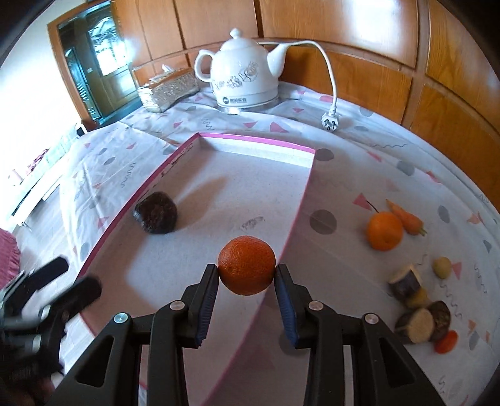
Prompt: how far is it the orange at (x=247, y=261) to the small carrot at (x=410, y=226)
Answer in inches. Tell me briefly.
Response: Somewhere around 7.9 inches.

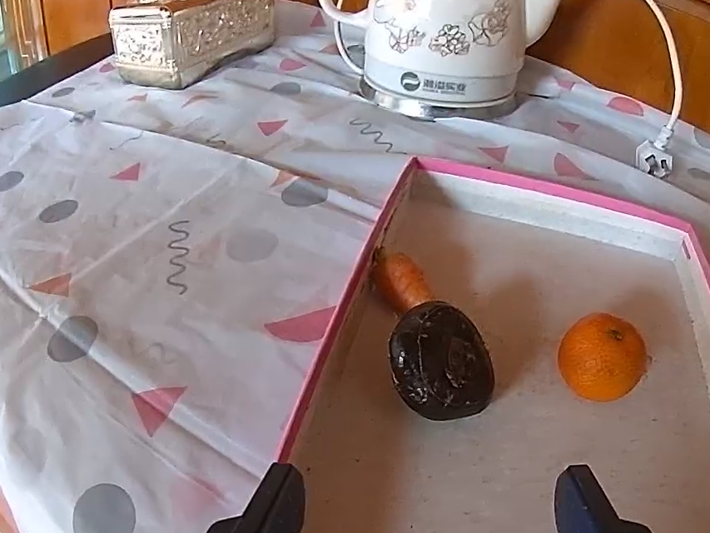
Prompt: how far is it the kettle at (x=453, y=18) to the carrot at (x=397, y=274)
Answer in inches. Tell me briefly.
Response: Somewhere around 10.1 inches.

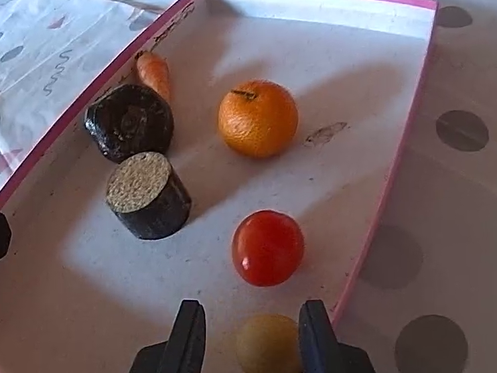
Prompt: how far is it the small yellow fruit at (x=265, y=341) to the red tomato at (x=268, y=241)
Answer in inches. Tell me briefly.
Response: Somewhere around 1.5 inches.

